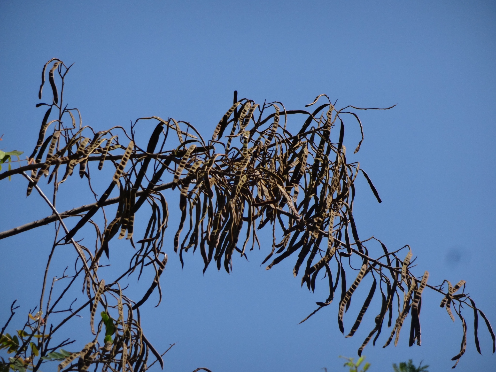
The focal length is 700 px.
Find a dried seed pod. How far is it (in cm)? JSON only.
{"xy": [96, 304], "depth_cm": 169.3}
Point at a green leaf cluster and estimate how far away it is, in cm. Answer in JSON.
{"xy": [57, 355], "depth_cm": 195.5}
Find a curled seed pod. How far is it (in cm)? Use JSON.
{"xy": [349, 295], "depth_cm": 185.8}
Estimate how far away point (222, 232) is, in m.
1.874
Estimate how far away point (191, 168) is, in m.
1.779
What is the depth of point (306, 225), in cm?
191.3
